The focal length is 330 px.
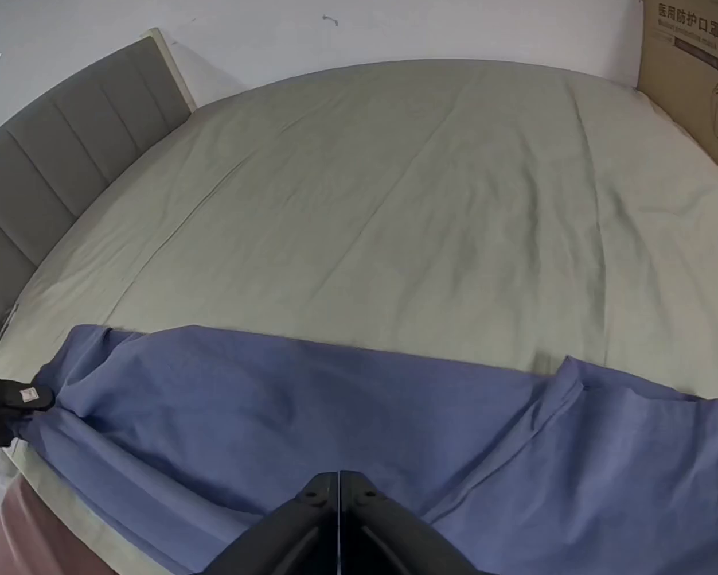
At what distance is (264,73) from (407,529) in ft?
4.056

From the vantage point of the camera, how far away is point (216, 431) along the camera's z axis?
0.190 m

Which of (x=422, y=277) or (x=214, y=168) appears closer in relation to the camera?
(x=422, y=277)

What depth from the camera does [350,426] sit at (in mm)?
182

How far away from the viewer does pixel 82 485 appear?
16.4 cm

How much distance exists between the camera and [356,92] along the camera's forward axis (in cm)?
64.1

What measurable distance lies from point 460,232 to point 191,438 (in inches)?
10.88

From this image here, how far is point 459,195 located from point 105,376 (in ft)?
1.256

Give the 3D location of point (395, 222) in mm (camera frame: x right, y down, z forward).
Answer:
(36, -63, 311)

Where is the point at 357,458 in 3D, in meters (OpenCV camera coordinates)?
(0.000, 0.096, 0.167)

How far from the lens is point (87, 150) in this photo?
64.2cm

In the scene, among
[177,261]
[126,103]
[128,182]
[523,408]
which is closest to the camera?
[523,408]

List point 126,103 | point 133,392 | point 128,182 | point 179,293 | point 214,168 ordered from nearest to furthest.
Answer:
point 133,392 → point 179,293 → point 214,168 → point 128,182 → point 126,103

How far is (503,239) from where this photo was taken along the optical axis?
273mm

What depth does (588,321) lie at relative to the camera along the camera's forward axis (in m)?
0.206

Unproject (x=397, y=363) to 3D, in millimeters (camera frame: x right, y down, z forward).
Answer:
(26, 50, 210)

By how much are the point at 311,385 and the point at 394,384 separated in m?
0.055

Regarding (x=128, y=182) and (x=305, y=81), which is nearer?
(x=128, y=182)

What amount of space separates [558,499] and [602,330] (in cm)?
13.4

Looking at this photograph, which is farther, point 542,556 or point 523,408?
point 523,408

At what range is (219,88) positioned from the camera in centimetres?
99.7

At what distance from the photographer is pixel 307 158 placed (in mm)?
444

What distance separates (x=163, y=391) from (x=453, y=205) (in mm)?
312
